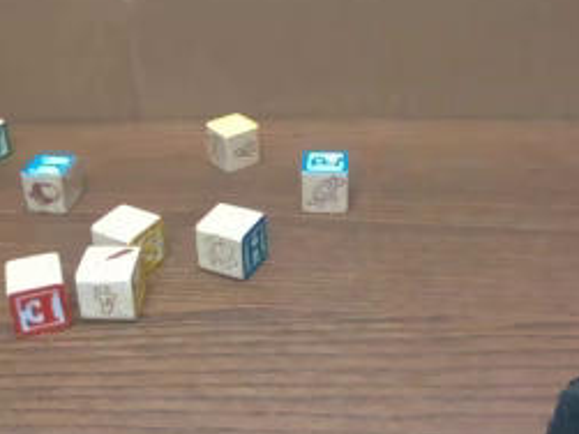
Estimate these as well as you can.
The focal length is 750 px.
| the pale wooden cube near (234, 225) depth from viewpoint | 433 mm |
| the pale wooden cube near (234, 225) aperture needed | 41 mm |
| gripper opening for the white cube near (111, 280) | 36 mm |
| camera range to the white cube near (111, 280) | 395 mm |
